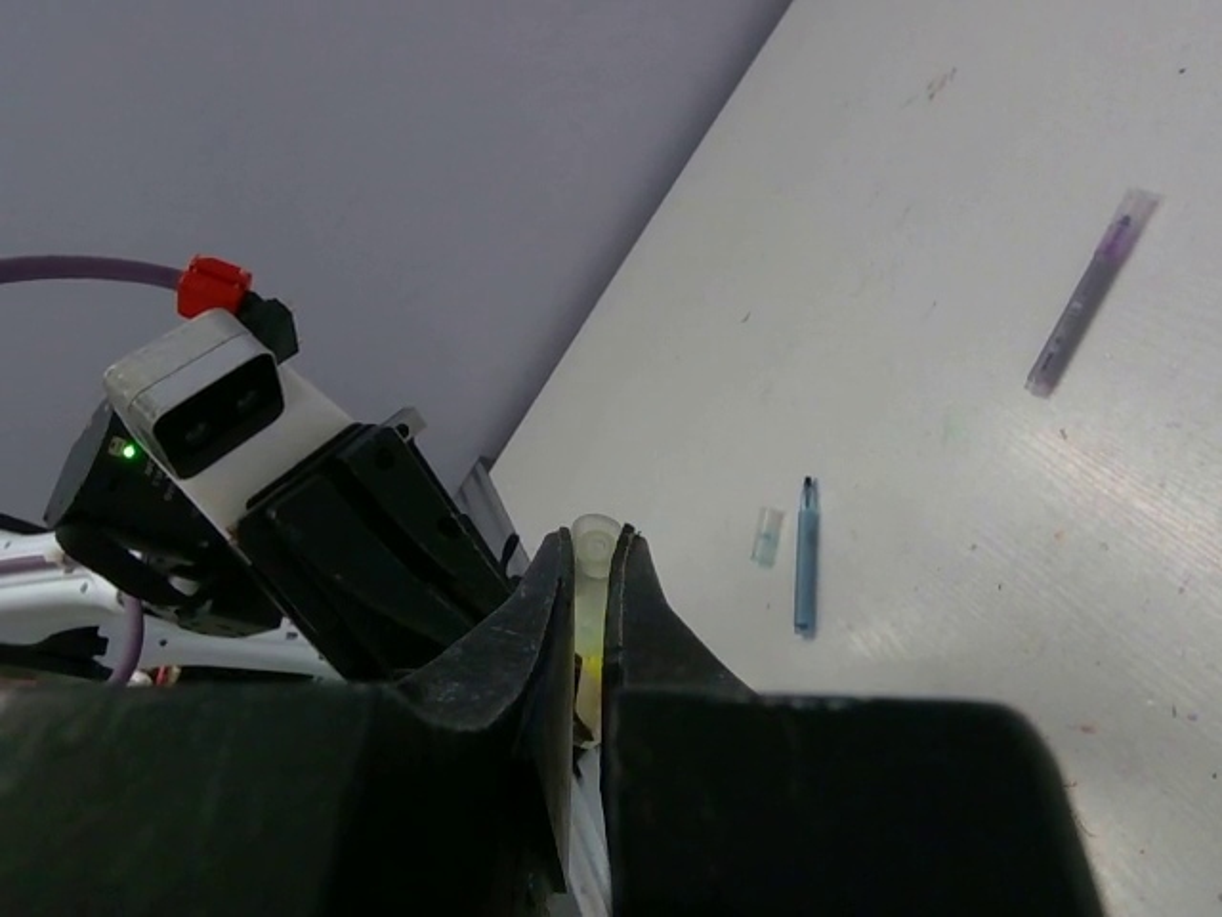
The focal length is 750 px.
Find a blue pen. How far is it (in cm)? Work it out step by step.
Location: (808, 507)
Edge pixels: (805, 637), (809, 478)
Size in pixels = sqrt((809 - 805)^2 + (637 - 478)^2) = 159 px
Physical size: about 10.6 cm
Depth = focal length * physical size / size in pixels = 750 * 10.6 / 159 = 50.0 cm
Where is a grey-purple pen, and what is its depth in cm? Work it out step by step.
Location: (1135, 211)
Edge pixels: (1033, 394), (1145, 192)
Size in pixels = sqrt((1145 - 1033)^2 + (394 - 192)^2) = 231 px
Physical size: about 12.4 cm
Depth = focal length * physical size / size in pixels = 750 * 12.4 / 231 = 40.3 cm
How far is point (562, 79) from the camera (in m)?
0.712
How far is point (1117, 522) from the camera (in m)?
0.363
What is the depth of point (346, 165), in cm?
67.5
